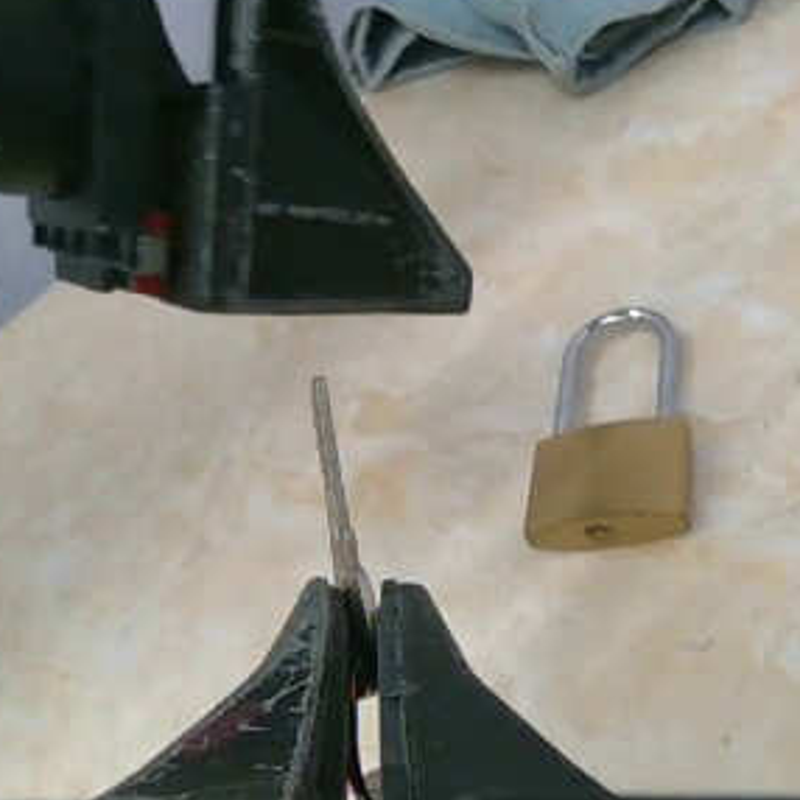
width of the padlock?
(a) 7.7 centimeters
(b) 4.9 centimeters
(c) 3.0 centimeters
b
Find which of the shackle and the padlock lies farther from the camera.
(a) the padlock
(b) the shackle
b
